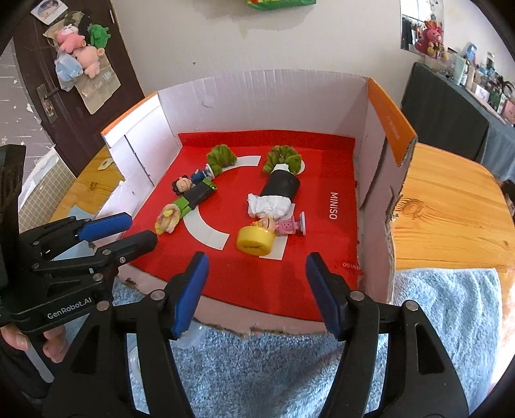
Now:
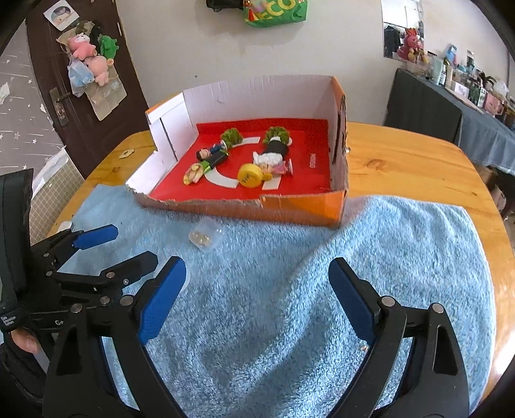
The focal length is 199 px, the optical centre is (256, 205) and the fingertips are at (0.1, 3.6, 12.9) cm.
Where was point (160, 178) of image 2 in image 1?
[133, 212]
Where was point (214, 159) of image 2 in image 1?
[196, 195]
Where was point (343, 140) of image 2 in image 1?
[391, 202]
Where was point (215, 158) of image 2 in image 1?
[197, 194]
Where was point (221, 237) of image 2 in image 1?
[202, 331]
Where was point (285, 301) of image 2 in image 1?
out of view
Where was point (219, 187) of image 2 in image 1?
[201, 244]
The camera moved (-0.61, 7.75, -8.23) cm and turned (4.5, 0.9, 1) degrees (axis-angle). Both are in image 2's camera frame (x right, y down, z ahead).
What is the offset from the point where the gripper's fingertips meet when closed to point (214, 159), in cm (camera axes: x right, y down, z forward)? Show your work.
In image 1: (196, 195)
Lens distortion: small
Without the rotation = (196, 195) rotated by (-4.5, -0.9, -1) degrees = (193, 212)
Shift in y = 212 − 159 = 53 px
Pixels from centre = 212 − 205 = 7 px
Depth = (focal length × move down − pixels from centre × move ahead) ÷ shift = (199 × 7.75 − 7 × (-8.23)) ÷ 53 = (1542.25 − (-57.61)) ÷ 53 = 1599.86 ÷ 53 = 30.2 cm
Right of the camera ≈ -6.5 cm
Down from the camera ≈ -7.2 cm
From the fingertips = (right, down, depth) − fingertips = (-6.5, -7.2, 30.2) − (0.1, 3.6, 12.9) = (-6.6, -10.8, 17.3) cm
Would the fingertips close on that exact spot? no
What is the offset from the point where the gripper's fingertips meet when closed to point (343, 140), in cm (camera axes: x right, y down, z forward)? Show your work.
In image 1: (391, 202)
Lens distortion: too large to triangulate
Estimated depth ≈ 19.5 cm
Right of the camera ≈ 9.6 cm
Down from the camera ≈ -7.1 cm
From the fingertips = (right, down, depth) − fingertips = (9.6, -7.1, 19.5) − (0.1, 3.6, 12.9) = (9.5, -10.7, 6.6) cm
Would the fingertips close on that exact spot? no
